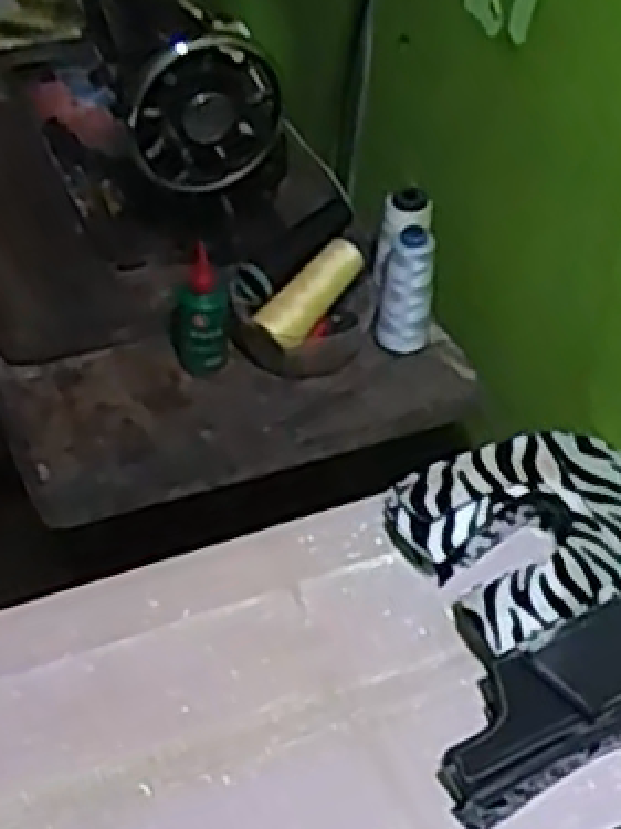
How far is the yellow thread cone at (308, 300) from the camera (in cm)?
104.2
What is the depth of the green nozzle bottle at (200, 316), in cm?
102.3
